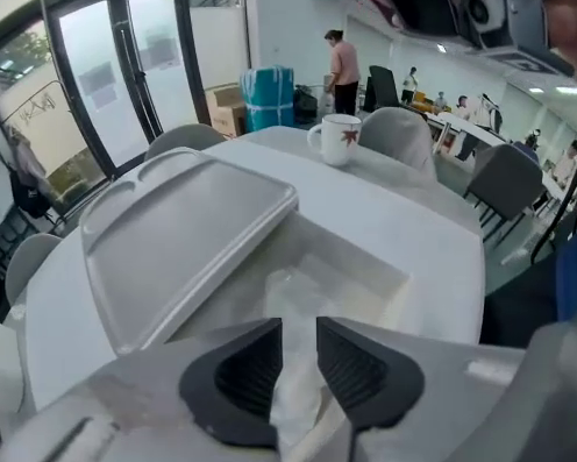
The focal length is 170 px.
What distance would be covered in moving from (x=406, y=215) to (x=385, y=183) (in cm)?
9.7

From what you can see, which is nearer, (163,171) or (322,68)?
(163,171)

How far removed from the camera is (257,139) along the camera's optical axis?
0.445m

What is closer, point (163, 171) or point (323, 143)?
point (163, 171)

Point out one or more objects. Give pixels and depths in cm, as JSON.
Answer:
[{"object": "white mug", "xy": [334, 141], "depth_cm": 31.0}]

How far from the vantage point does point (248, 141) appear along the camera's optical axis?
17.12 inches

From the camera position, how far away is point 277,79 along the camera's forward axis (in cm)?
149.8

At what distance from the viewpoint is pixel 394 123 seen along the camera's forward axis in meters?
0.592

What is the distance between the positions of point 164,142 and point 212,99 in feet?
6.881

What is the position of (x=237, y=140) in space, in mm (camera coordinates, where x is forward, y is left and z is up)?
(441, 140, 250)

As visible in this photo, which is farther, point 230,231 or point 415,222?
point 415,222

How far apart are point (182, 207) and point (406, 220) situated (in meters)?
0.319

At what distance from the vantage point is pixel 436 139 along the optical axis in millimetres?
2063

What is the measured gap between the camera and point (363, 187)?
307mm

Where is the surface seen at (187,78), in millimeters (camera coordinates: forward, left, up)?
(1681, 1329, 1993)

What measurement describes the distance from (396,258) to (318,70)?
12.778 ft

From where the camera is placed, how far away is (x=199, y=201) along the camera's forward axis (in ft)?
0.565

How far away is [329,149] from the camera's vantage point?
0.329m
